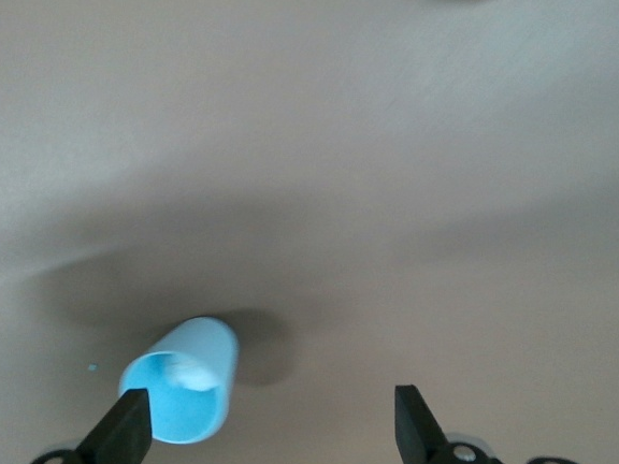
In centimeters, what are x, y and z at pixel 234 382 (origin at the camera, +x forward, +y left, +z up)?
(38.7, 7.0, -14.2)

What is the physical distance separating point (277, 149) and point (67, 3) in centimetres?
19.6

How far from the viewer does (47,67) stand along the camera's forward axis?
32.9 cm

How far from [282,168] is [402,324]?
6.70 inches

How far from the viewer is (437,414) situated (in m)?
0.382

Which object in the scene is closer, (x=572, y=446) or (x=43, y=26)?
(x=43, y=26)

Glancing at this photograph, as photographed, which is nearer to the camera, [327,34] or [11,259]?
[327,34]

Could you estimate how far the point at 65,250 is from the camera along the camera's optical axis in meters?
0.365

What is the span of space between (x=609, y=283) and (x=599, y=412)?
0.409 feet

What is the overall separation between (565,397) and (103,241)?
1.424ft

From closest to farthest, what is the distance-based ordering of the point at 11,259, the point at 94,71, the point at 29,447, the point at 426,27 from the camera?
the point at 426,27, the point at 94,71, the point at 11,259, the point at 29,447

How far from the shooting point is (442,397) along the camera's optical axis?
1.239 ft

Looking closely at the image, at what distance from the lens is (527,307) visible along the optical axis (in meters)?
0.352

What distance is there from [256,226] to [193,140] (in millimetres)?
86

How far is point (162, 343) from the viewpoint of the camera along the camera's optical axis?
0.312 m

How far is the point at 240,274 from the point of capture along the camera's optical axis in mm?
361

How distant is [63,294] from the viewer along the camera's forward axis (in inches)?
14.79

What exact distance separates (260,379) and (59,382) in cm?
20.1

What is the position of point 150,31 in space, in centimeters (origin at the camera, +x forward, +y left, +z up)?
(31.9, 12.2, 15.4)

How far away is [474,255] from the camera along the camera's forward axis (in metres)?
0.345

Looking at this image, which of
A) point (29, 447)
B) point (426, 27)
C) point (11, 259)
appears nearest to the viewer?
point (426, 27)

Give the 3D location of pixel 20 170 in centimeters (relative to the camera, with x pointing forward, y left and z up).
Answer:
(35.0, 24.8, 5.3)

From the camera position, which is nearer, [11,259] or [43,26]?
[43,26]
